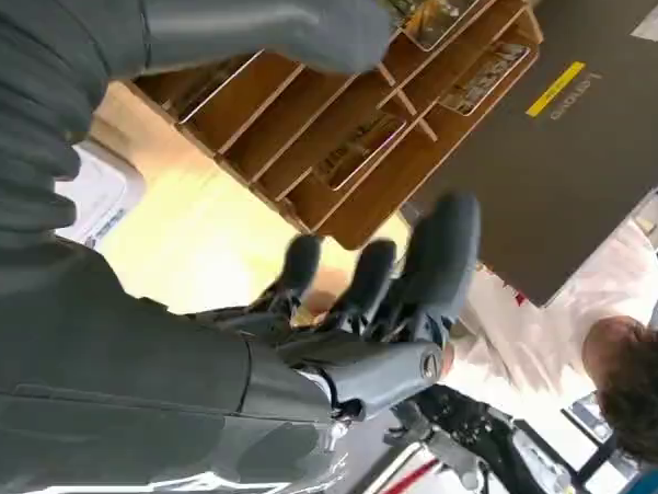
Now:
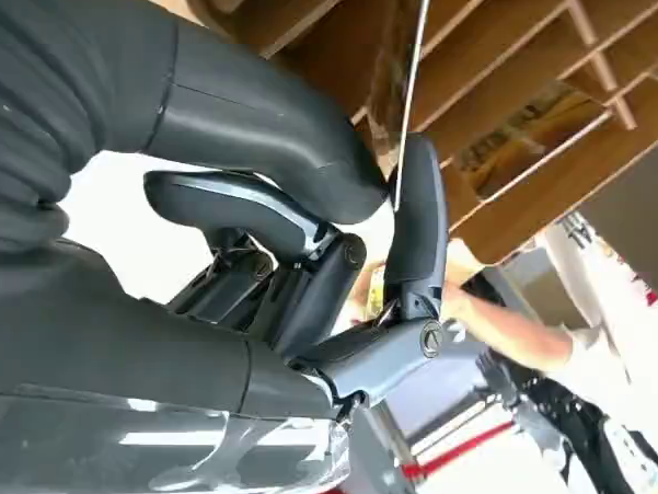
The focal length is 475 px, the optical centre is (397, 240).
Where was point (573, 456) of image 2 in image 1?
[489, 473]
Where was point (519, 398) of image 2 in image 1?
[432, 429]
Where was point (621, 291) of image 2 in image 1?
[492, 299]
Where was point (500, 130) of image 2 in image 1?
[342, 145]
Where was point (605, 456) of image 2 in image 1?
[518, 465]
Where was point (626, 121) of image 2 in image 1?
[430, 134]
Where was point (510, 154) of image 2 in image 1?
[351, 158]
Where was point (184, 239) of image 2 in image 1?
hidden
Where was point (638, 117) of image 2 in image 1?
[437, 132]
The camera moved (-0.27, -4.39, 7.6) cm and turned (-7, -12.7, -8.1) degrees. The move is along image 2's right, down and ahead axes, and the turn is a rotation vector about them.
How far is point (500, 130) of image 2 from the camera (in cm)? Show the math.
Match in image 1: (342, 145)
Lens distortion: small
Without the rotation = (342, 145) rotated by (7, 12.7, 8.1) degrees = (466, 83)
Disparity in y = 83 - 130 = -47 px
Pixels from centre = 83 - 240 = -157 px
Depth = (focal length * move down - pixels from centre * move ahead) / disparity = (475 * (-4.39) - (-157) * 7.6) / (-47) = (-2085.25 - (-1193.2)) / (-47) = -892.05 / (-47) = 19.0 cm
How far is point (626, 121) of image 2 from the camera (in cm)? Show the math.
Match in image 1: (430, 134)
Lens distortion: small
Without the rotation = (430, 134) rotated by (7, 12.7, 8.1) degrees = (563, 79)
Disparity in x = 563 - 626 = -63 px
Pixels from centre = 563 - 397 = 166 px
Depth = (focal length * move right - pixels from centre * move ahead) / disparity = (475 * (-0.27) - 166 * 7.6) / (-63) = (-128.25 - 1261.6) / (-63) = -1389.85 / (-63) = 22.1 cm
